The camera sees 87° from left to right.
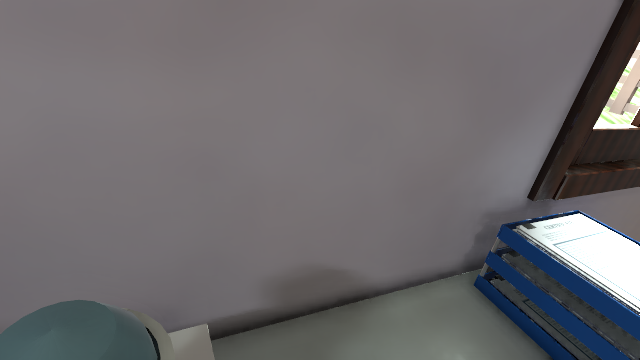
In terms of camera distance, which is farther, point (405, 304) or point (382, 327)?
point (405, 304)

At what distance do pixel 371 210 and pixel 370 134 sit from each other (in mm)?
132

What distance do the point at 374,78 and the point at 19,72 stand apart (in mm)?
346

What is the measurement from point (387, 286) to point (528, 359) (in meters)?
0.250

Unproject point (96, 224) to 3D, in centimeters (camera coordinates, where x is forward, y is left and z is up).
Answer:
(36.0, 23.9, -4.8)

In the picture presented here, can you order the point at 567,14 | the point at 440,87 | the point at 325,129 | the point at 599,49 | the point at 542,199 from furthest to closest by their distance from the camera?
1. the point at 542,199
2. the point at 599,49
3. the point at 567,14
4. the point at 440,87
5. the point at 325,129

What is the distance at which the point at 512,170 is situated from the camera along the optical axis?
640mm

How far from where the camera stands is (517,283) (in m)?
0.609

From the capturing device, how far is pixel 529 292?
23.23 inches

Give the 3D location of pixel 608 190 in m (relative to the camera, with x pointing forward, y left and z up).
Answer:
(0.806, -0.690, -0.025)

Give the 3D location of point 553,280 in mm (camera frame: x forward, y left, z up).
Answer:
(608, -421, -181)

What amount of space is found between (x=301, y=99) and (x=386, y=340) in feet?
1.336

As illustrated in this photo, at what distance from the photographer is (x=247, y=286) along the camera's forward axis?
0.495 m

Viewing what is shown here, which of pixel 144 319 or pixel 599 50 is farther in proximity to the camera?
pixel 599 50

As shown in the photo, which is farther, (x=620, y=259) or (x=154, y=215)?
(x=620, y=259)

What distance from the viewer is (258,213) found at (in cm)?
44.1

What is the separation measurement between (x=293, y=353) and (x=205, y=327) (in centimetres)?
16.3

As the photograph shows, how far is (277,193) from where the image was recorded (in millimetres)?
439

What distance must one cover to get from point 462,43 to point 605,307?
432 millimetres

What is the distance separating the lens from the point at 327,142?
0.434 metres

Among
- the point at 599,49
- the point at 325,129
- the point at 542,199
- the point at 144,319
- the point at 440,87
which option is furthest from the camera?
the point at 542,199

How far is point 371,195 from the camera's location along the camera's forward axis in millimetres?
513

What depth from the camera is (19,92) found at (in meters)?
0.281
